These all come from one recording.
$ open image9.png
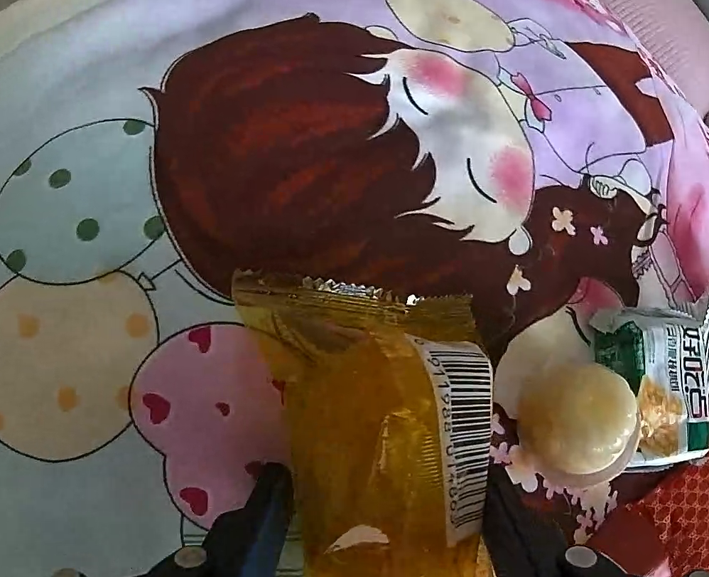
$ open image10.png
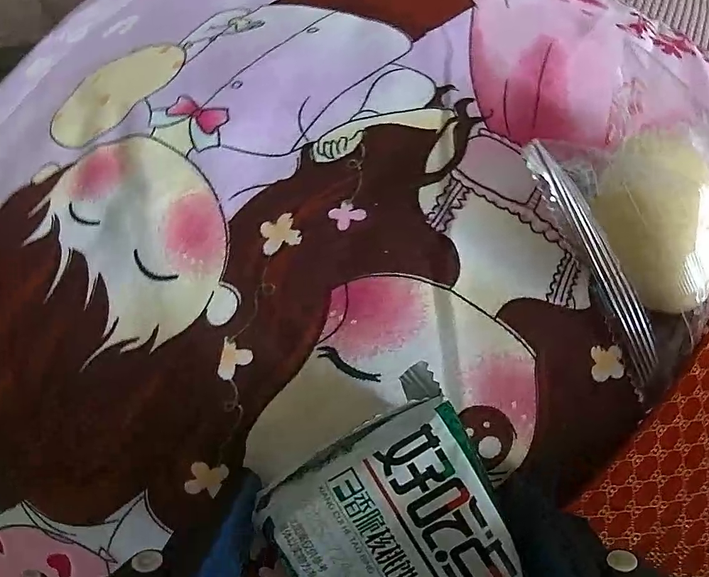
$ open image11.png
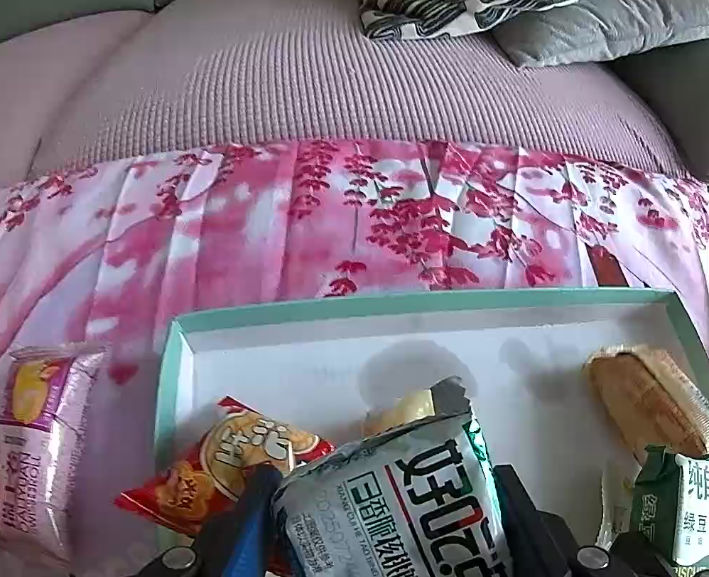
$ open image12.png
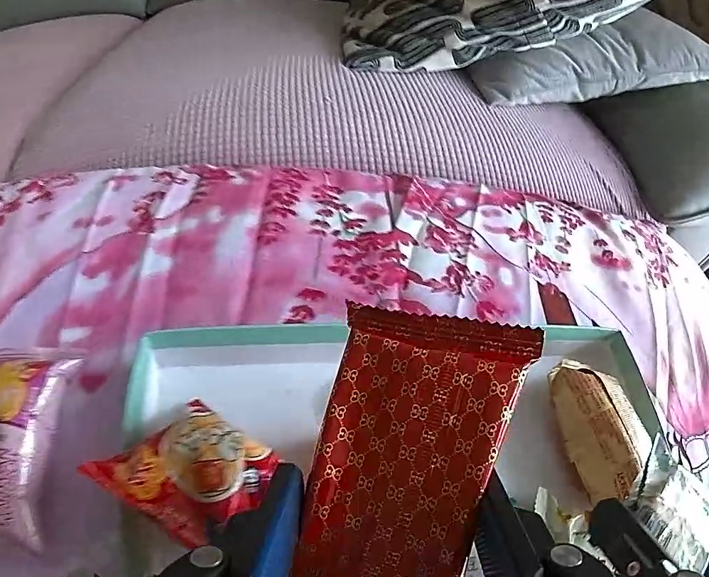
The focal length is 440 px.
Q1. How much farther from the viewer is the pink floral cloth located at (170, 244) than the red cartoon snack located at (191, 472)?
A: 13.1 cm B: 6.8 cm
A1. A

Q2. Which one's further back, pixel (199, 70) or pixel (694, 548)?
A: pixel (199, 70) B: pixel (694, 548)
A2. A

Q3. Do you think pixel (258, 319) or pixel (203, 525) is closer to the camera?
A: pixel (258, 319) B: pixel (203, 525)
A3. B

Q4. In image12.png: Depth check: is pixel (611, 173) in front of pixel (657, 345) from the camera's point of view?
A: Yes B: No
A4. B

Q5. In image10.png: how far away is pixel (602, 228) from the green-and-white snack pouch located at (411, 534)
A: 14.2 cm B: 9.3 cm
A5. B

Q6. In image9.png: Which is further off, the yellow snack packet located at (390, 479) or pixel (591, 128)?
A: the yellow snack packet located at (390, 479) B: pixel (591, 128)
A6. B

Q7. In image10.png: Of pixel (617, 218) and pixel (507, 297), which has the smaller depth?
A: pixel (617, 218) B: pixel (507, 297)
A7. A

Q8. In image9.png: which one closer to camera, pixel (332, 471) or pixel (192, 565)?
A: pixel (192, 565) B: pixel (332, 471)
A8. A

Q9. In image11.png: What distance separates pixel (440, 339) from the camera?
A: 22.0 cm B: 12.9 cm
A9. A

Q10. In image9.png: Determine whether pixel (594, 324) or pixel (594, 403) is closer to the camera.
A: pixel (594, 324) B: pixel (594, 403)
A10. B

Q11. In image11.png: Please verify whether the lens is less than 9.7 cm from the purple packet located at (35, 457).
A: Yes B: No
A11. B

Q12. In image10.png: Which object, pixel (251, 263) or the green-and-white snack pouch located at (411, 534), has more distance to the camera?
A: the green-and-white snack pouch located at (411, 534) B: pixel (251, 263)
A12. B

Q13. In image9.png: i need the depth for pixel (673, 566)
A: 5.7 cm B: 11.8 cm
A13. B

